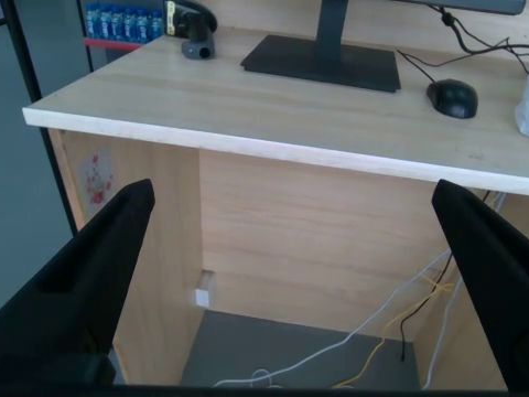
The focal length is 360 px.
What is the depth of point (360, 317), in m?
1.206
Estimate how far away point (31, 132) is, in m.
1.995
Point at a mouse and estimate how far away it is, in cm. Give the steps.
Pixel: (452, 95)
Edges: (427, 93), (478, 103)
Size in the image = sqrt((478 - 427)**2 + (103 - 93)**2) = 52 px
True size ~ 6.4 cm
Distance = focal length * true size / size in the image = 360 * 6.4 / 52 = 44.3 cm
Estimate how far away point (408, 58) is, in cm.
64.7
